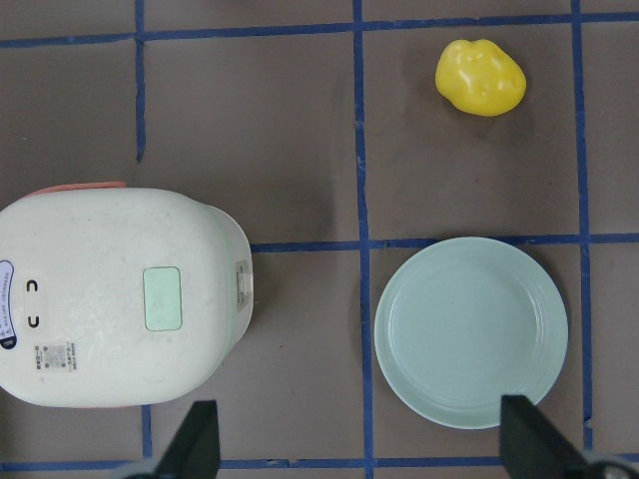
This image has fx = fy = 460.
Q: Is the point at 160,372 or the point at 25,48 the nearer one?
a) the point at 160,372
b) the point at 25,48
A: a
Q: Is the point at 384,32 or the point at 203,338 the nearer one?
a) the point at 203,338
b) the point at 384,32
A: a
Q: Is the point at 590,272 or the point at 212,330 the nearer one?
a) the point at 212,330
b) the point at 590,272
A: a
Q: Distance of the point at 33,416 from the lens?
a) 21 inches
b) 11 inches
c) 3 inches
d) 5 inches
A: a
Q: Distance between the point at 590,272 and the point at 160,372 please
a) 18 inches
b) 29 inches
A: a
